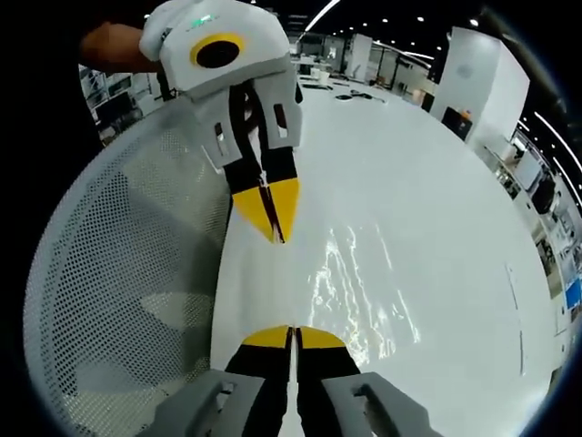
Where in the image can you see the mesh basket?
[118,300]

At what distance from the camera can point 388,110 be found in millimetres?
695

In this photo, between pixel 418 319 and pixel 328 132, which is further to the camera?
pixel 328 132

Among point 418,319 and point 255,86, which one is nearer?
point 255,86

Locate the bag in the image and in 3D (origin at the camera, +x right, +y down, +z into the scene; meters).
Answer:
(359, 291), at (0.075, 0.065, 0.198)

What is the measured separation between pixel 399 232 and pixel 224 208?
263mm

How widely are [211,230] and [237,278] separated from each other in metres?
0.084

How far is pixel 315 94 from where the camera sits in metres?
0.672

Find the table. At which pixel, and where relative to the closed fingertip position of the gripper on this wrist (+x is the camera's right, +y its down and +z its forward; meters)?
(436, 209), offset (0.274, -0.102, 0.170)

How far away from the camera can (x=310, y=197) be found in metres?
0.277

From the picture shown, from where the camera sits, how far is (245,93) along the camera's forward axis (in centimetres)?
12.2

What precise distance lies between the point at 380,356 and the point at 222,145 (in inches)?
9.75

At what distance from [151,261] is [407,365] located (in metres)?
0.295

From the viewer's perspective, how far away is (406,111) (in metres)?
0.802

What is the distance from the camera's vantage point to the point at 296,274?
205 mm

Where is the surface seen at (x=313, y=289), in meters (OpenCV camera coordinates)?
(0.022, 0.060, 0.197)

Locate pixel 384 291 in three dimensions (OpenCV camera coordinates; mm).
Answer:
(108, 69, 199)

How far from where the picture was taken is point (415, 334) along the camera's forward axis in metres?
0.168

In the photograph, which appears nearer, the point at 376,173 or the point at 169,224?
the point at 169,224

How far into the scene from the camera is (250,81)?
4.04 inches
